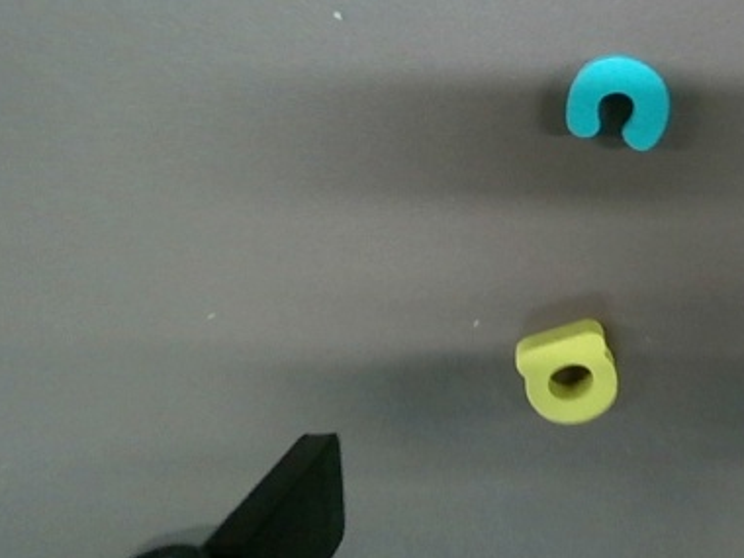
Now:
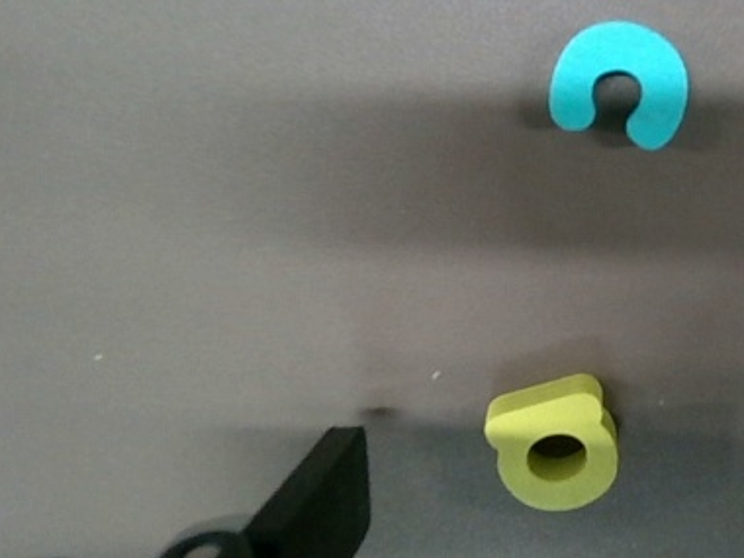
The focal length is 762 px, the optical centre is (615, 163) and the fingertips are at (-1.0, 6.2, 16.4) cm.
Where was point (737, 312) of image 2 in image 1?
[704, 270]
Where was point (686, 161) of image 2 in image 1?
[666, 155]
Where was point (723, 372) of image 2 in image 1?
[694, 315]
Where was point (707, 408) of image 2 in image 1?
[683, 343]
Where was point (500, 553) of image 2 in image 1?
[525, 458]
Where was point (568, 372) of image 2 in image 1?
[578, 318]
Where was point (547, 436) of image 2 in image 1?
[563, 366]
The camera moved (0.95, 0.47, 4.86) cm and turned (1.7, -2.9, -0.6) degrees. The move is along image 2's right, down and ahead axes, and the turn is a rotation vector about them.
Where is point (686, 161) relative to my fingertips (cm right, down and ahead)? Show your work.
Match in image 1: (666, 155)
Lens distortion: small
With the camera's turn undone = (666, 155) rotated by (-1.7, 2.9, 0.6) degrees = (705, 178)
Shift in x = 705 - 686 = 19 px
Pixels from centre = 705 - 615 = 90 px
Depth = (focal length × move right - pixels from centre × move ahead) / shift = (762 × 0.95 - 90 × 4.86) / 19 = (723.9 - 437.4) / 19 = 286.5 / 19 = 15.1 cm
Right of the camera = (x - centre x) × depth / focal length = (686 - 615) × 15.1 / 762 = 1.4 cm
Down from the camera = (y - centre y) × depth / focal length = (161 - 163) × 15.1 / 762 = 0.0 cm
From the fingertips = (right, down, depth) - fingertips = (1.4, 0.0, 15.1) - (-1.0, 6.2, 16.4) = (2.4, -6.2, -1.3) cm
Between the fingers? no
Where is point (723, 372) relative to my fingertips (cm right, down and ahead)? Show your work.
Match in image 1: (694, 315)
Lens distortion: small
With the camera's turn undone = (694, 315) rotated by (-1.7, 2.9, 0.6) degrees = (732, 341)
Shift in y = 341 - 372 = -31 px
Pixels from centre = 341 - 163 = 178 px
Depth = (focal length × move down - pixels from centre × move ahead) / shift = (762 × 0.47 - 178 × 4.86) / (-31) = (358.14 - 865.08) / (-31) = -506.94 / (-31) = 16.4 cm
Right of the camera = (x - centre x) × depth / focal length = (723 - 615) × 16.4 / 762 = 2.3 cm
Down from the camera = (y - centre y) × depth / focal length = (372 - 163) × 16.4 / 762 = 4.5 cm
From the fingertips = (right, down, depth) - fingertips = (2.3, 4.5, 16.4) - (-1.0, 6.2, 16.4) = (3.3, -1.7, 0.0) cm
Between the fingers? maybe
